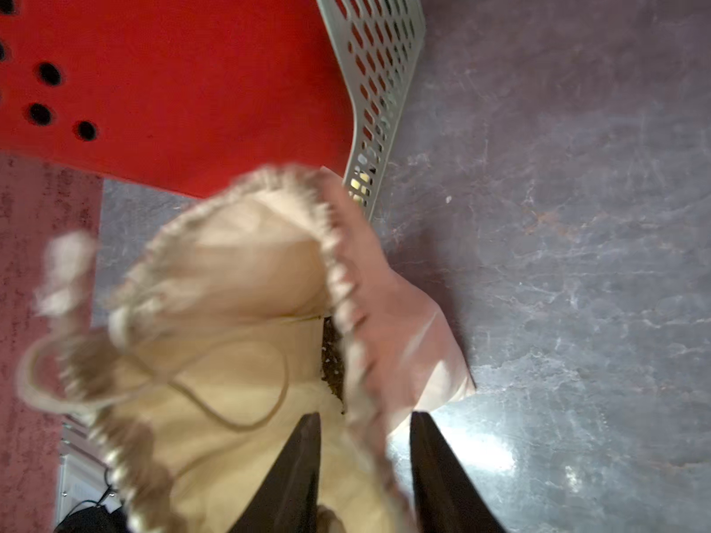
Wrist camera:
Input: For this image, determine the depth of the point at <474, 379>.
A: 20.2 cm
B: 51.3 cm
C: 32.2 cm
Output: C
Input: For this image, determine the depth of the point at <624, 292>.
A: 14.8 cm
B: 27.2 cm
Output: B
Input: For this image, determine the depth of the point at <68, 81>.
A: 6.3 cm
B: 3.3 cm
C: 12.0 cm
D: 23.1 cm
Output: C
